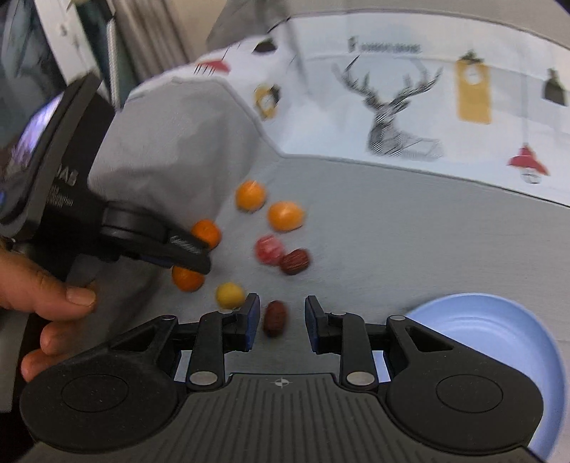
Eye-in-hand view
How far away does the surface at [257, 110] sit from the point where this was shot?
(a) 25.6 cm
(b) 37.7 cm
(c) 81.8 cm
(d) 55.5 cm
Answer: (b)
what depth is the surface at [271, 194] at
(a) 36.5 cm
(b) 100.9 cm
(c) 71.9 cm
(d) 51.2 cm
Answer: (a)
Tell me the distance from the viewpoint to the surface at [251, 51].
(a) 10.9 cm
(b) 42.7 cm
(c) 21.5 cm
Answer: (b)
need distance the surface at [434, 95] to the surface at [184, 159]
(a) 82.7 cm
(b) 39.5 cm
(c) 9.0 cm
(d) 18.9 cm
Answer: (b)
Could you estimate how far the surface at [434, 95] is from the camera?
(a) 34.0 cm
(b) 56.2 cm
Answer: (a)
